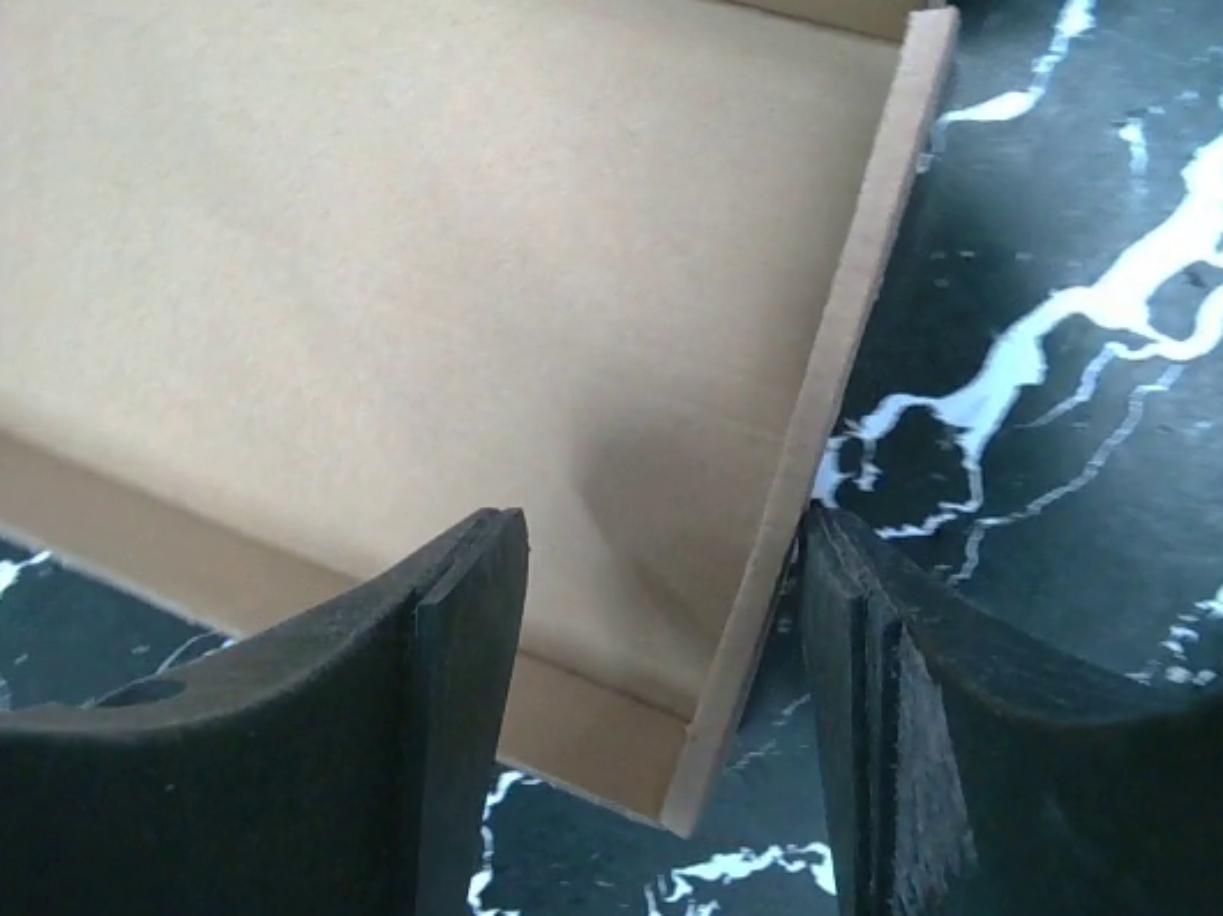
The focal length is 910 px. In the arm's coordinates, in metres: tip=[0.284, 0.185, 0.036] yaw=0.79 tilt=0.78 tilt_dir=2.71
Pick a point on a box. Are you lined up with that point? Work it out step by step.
Box: pixel (418, 194)
Spot straight below the gripper: (689, 501)
Offset right in the picture ≈ -0.053 m
Offset up in the picture ≈ 0.055 m
Picture right, in the arm's axes = (cos(yaw), sin(yaw)) = (cos(0.79), sin(0.79)) = (0.704, 0.710)
Picture up, in the arm's axes = (-sin(yaw), cos(yaw)) = (-0.710, 0.704)
Move = offset right × picture right + offset up × picture up = -0.053 × (0.704, 0.710) + 0.055 × (-0.710, 0.704) = (-0.076, 0.001) m
New position = tip + move = (0.284, 0.185) + (-0.076, 0.001) = (0.208, 0.186) m
Distance to move = √((-0.076)² + 0.001²) = 0.076 m
Lined up (within 0.02 m)? 0.076 ≥ 0.02, so no
